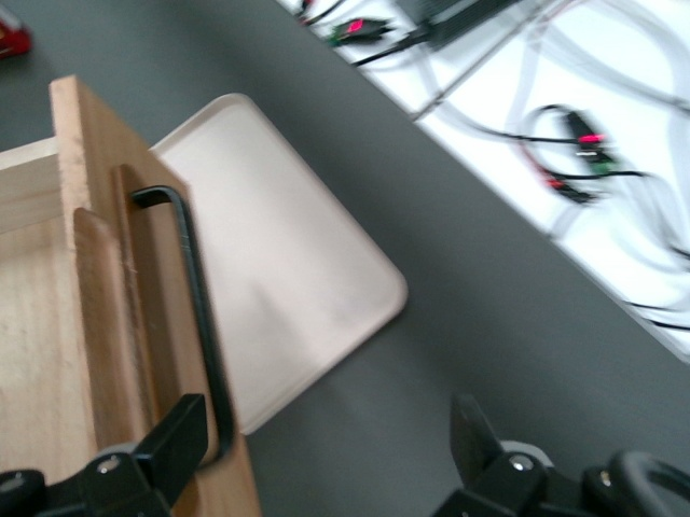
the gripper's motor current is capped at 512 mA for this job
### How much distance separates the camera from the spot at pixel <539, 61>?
54.6 centimeters

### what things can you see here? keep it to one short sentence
there's a wooden drawer with a black handle, a beige tray, some cables, a bit of something red and black gripper parts.

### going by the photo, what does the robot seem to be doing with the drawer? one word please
opening

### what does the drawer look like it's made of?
light-coloured wood

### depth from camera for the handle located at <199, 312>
18.4 centimeters

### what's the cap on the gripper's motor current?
512 mA

